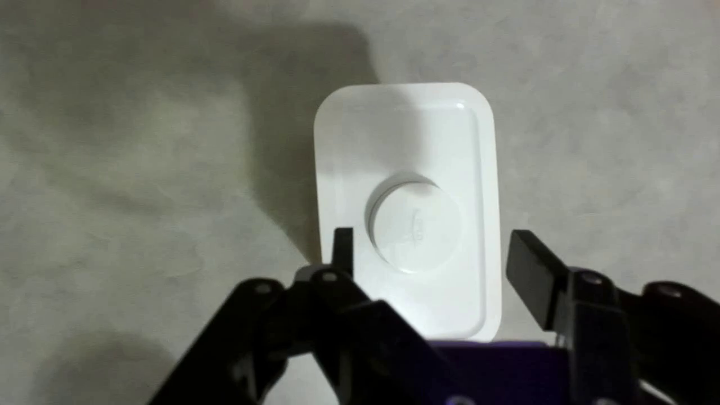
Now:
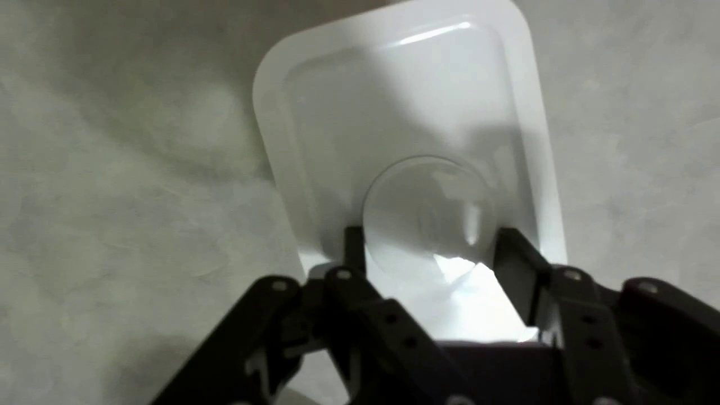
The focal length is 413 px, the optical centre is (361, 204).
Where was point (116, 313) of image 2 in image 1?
[74, 302]
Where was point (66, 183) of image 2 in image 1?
[66, 169]
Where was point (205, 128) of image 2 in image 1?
[212, 146]
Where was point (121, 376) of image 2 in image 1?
[57, 371]
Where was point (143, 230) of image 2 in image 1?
[128, 225]
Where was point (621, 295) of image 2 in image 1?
on the gripper
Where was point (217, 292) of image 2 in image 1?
[184, 294]
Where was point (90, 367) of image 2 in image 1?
[26, 358]
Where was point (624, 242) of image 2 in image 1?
hidden
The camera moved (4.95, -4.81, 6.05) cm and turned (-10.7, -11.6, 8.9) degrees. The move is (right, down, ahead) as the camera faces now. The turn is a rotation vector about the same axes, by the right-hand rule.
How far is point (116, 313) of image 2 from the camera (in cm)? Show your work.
Match in image 1: (74, 302)
Lens distortion: small
Without the rotation = (74, 302) rotated by (10.7, 11.6, -8.9) degrees = (201, 249)
Disparity in x = 201 - 116 = 85 px
Pixels from centre = 201 - 361 = -160 px
Depth = (focal length * move right - pixels from centre * move ahead) / disparity = (413 * 4.95 - (-160) * 6.05) / 85 = (2044.35 - (-968)) / 85 = 3012.35 / 85 = 35.4 cm
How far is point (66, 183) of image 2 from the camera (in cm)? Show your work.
Match in image 1: (66, 169)
Lens distortion: small
Without the rotation = (66, 169) rotated by (10.7, 11.6, -8.9) degrees = (165, 134)
Disparity in x = 165 - 66 = 99 px
Pixels from centre = 165 - 361 = -196 px
Depth = (focal length * move right - pixels from centre * move ahead) / disparity = (413 * 4.95 - (-196) * 6.05) / 99 = (2044.35 - (-1185.8)) / 99 = 3230.15 / 99 = 32.6 cm
